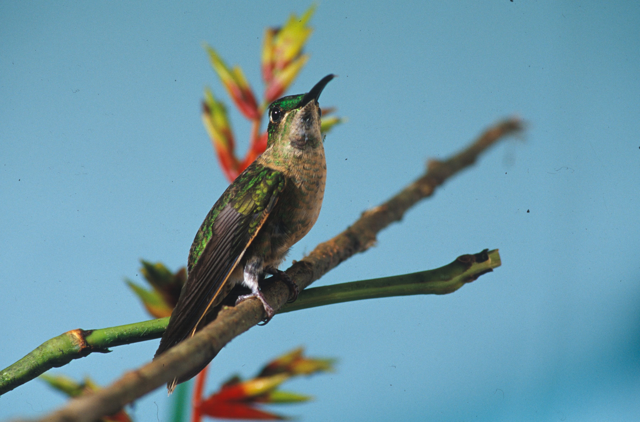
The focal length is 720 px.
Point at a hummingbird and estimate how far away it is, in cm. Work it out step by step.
Pixel: (256, 220)
Opposite edges: (167, 386), (333, 77)
Apparent size = √((333 − 167)² + (386 − 77)²) = 351 px
Real size ≈ 11.6 cm
Distance = focal length × real size / apparent size = 720 × 11.6 / 351 = 23.8 cm
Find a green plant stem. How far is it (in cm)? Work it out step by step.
Pixel: (401, 284)
Opposite edges: (282, 307), (499, 265)
Apparent size = √((499 − 282)² + (307 − 265)²) = 221 px
Real size ≈ 7.2 cm
Distance = focal length × real size / apparent size = 720 × 7.2 / 221 = 23.5 cm
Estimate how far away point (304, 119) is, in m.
0.239
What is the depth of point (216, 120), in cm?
31.9
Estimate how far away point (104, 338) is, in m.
0.214
